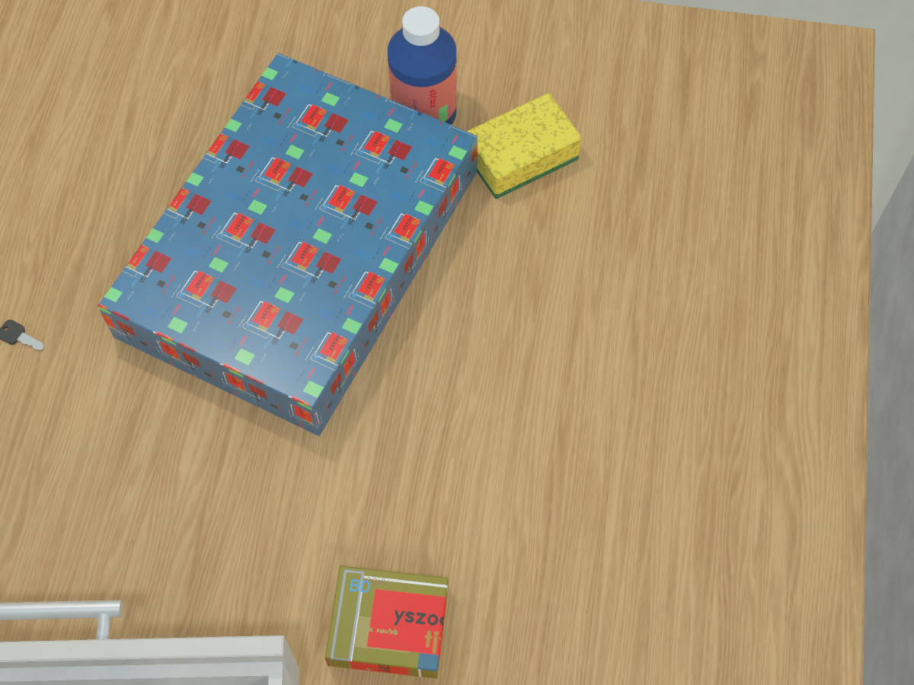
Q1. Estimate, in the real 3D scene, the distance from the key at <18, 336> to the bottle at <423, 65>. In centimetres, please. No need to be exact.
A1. 40 centimeters

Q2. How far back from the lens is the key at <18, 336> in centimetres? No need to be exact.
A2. 109 centimeters

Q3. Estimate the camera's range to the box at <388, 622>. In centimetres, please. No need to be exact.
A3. 96 centimeters

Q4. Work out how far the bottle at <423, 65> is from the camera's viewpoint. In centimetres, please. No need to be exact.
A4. 110 centimeters

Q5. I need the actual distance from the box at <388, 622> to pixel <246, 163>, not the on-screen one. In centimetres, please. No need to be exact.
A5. 40 centimeters

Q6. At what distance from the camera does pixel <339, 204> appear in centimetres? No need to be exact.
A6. 108 centimeters

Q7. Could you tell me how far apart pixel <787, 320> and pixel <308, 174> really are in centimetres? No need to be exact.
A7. 41 centimeters

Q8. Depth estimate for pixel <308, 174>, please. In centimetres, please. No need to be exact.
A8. 109 centimeters

